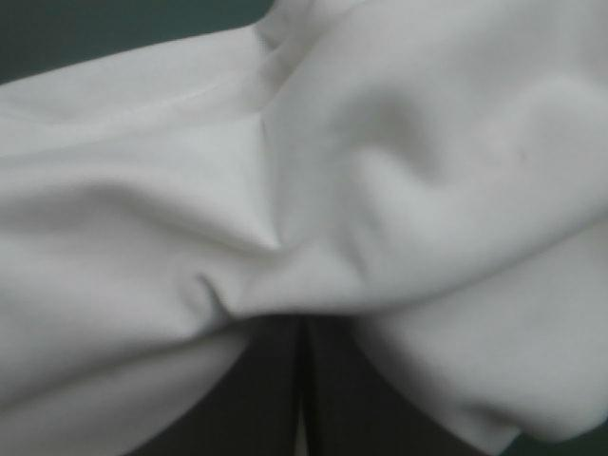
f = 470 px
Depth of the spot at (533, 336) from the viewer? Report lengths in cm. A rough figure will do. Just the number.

12

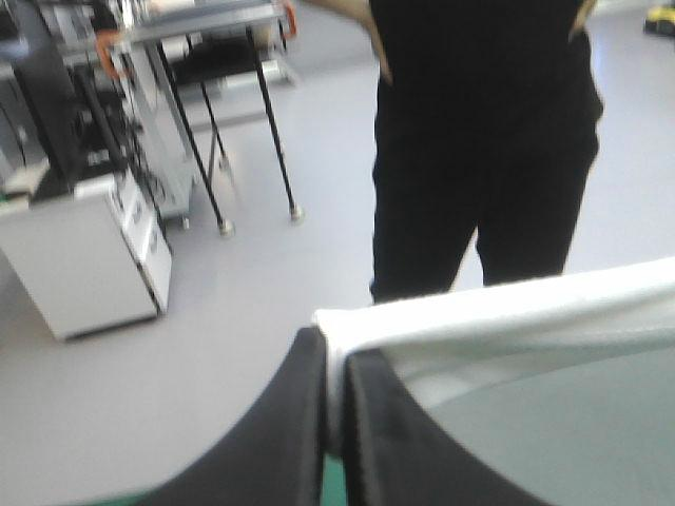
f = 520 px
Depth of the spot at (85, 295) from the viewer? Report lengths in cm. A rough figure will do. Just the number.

190

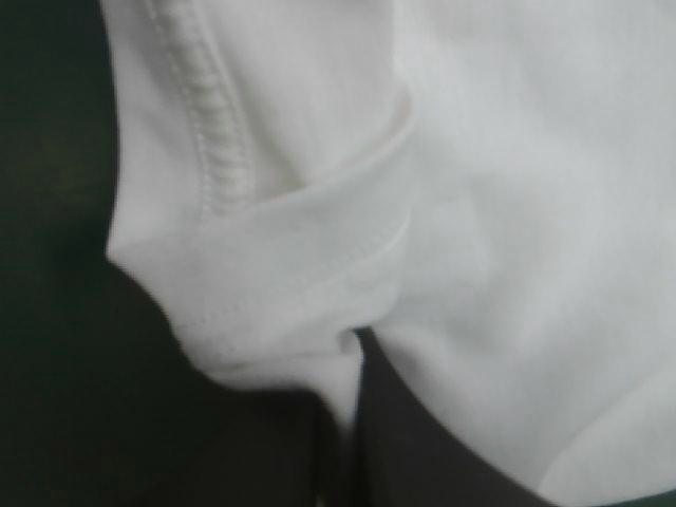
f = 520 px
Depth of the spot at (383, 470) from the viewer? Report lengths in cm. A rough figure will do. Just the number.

7

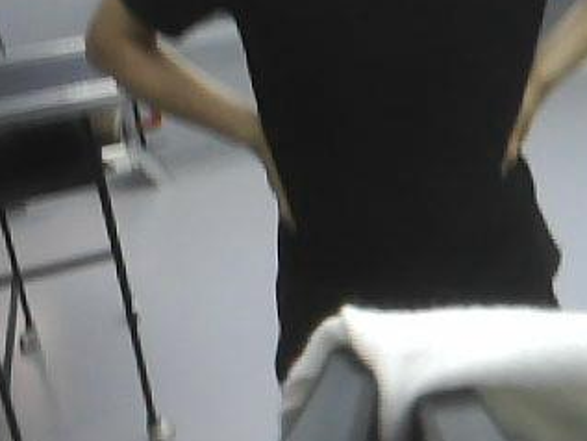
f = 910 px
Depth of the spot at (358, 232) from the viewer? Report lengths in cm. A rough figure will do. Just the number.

111

